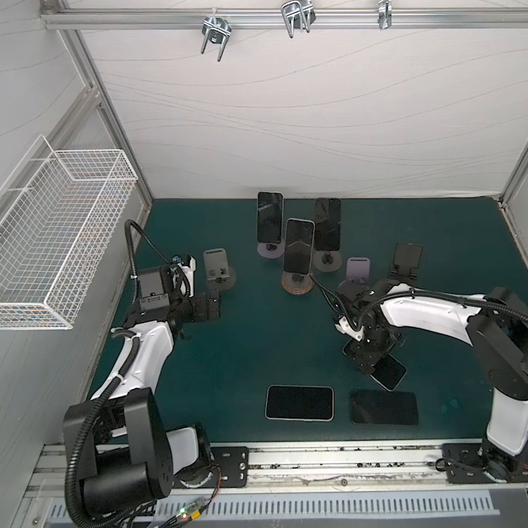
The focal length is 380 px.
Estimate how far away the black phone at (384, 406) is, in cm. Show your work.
True size ≈ 14.9 cm
Edges: (351, 406), (418, 406)
Size in pixels = 418 − 351 = 67 px
Depth = focal length × true size / size in pixels = 380 × 14.9 / 67 = 84.5 cm
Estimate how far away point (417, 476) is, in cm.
74.4
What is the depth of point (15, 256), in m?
0.671
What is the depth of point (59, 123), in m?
0.841
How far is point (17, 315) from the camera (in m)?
0.570
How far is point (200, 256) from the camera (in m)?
0.979
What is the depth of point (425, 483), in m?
0.742
